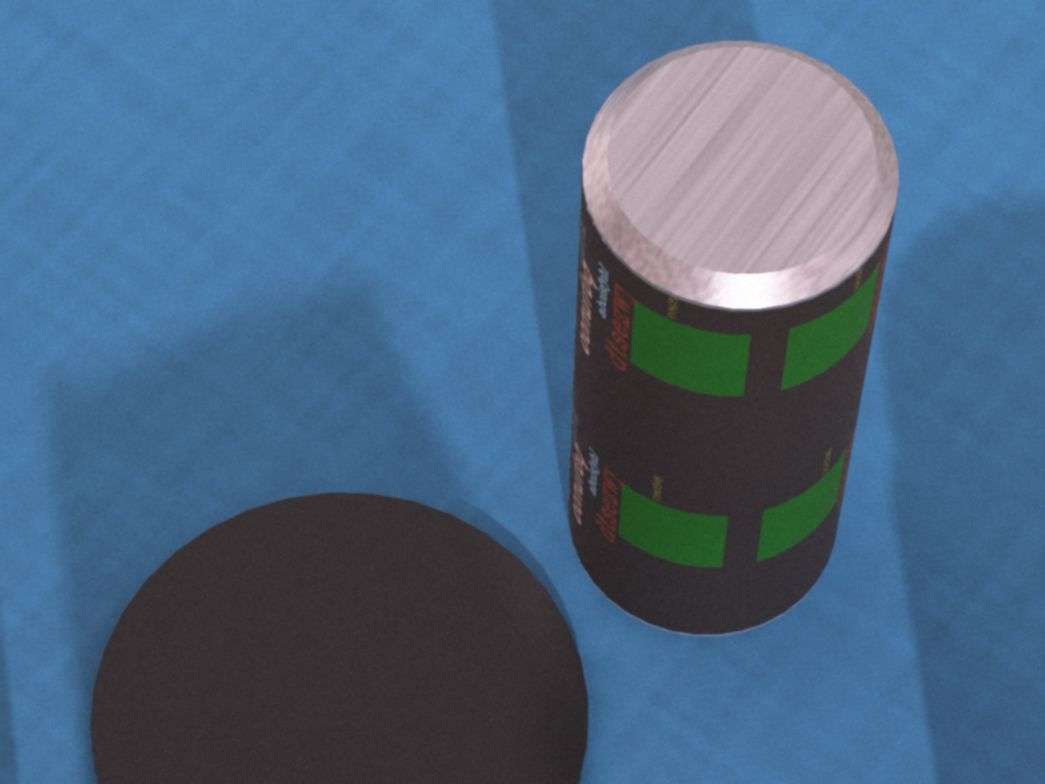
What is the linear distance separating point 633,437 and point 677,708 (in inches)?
3.07

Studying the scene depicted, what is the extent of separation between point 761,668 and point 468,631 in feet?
0.188

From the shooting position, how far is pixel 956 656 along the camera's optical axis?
714 mm

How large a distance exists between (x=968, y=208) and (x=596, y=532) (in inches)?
4.82

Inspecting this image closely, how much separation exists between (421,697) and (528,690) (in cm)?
2.1

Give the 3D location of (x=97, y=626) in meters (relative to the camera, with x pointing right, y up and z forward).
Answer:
(-0.083, -0.046, 0.716)

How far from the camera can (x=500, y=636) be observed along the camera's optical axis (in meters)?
0.711

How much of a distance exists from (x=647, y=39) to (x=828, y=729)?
16.3 cm

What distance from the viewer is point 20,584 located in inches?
28.34

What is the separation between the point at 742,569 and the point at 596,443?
41 mm

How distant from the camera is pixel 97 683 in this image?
2.314 feet

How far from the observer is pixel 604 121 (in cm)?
61.6

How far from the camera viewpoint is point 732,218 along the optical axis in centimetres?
60.5

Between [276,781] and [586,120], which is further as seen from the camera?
[586,120]

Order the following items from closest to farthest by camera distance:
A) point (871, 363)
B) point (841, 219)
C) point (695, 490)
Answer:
point (841, 219), point (695, 490), point (871, 363)

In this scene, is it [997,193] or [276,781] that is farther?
[997,193]

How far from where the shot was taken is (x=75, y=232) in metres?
0.759

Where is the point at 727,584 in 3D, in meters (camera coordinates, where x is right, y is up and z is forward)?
(0.039, -0.036, 0.691)

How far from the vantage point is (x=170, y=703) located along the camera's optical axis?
2.307ft

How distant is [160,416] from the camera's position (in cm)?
73.8

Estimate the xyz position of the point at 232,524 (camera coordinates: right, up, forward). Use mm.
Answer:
(-57, -26, 722)

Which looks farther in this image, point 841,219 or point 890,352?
point 890,352

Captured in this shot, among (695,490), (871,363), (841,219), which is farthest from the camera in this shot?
(871,363)
